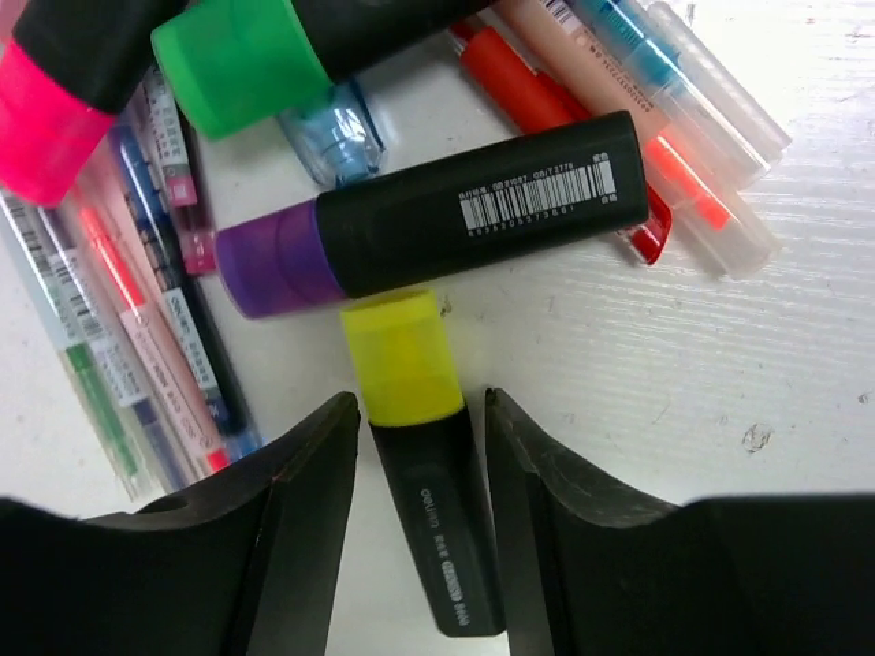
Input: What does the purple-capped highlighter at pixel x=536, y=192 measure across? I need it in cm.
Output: 2.5 centimetres
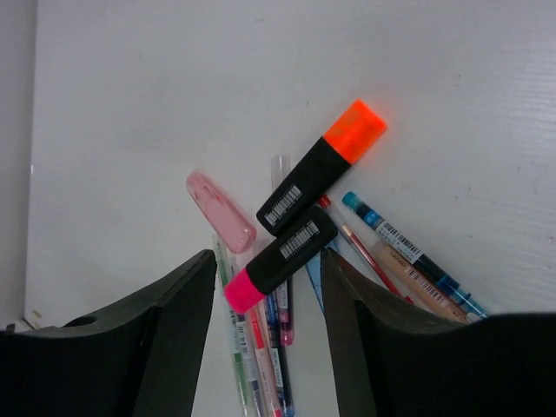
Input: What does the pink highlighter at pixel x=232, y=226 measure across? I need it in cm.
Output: 2.6 centimetres
